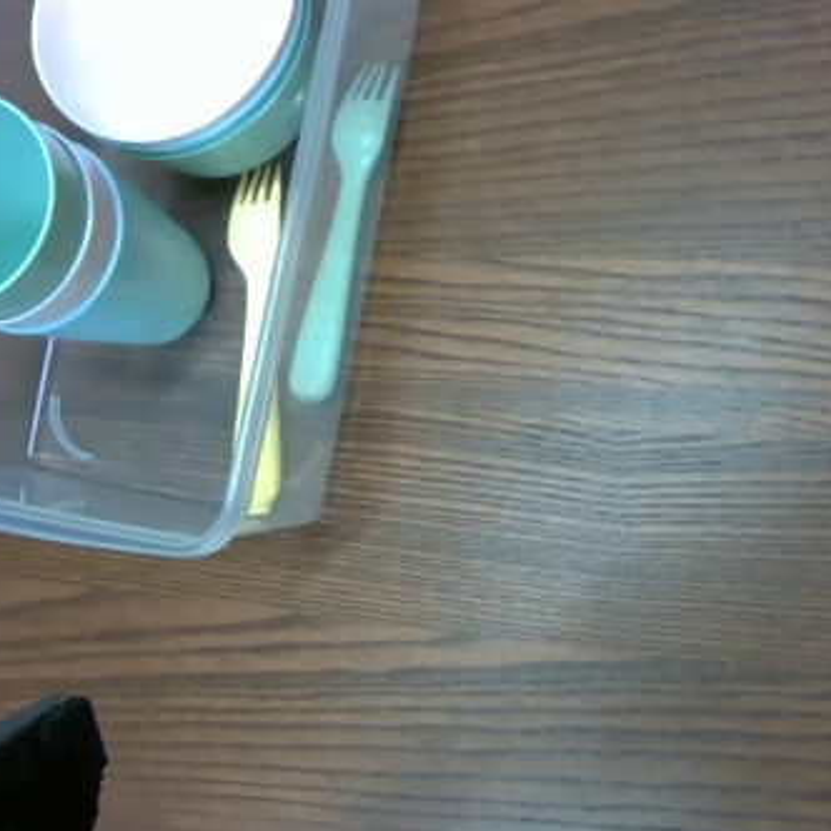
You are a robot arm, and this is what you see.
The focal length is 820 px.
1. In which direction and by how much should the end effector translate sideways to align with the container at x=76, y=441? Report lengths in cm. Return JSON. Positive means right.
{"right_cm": -19.6}
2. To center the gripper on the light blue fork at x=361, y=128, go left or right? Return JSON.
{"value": "left"}
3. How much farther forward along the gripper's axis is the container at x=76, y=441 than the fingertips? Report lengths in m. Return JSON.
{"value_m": 0.287}
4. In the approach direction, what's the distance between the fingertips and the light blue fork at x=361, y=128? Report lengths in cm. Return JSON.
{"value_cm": 26.6}
